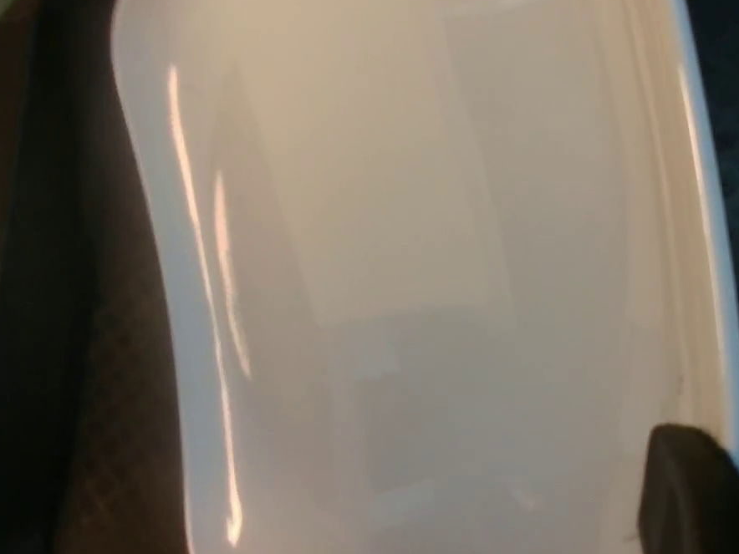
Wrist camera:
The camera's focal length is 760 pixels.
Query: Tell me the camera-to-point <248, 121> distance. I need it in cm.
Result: 28.0cm
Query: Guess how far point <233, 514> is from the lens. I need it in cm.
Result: 26.7cm
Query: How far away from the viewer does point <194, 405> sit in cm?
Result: 28.3cm
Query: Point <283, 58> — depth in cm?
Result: 27.3cm
